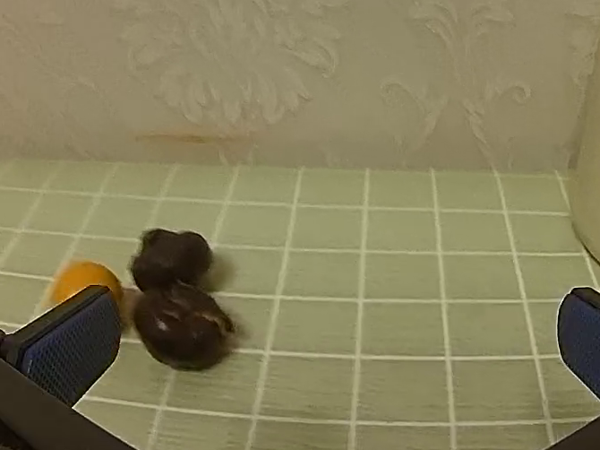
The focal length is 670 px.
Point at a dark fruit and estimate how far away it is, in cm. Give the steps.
Location: (180, 324)
Edges: (137, 304), (227, 349)
Size in the image = √((227 − 137)² + (349 − 304)²) = 101 px
Actual size ≈ 4.1 cm
Distance from the camera = focal length × actual size / size in the image = 670 × 4.1 / 101 = 27.2 cm
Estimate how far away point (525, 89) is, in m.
0.386
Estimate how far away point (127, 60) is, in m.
0.391
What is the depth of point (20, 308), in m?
0.287
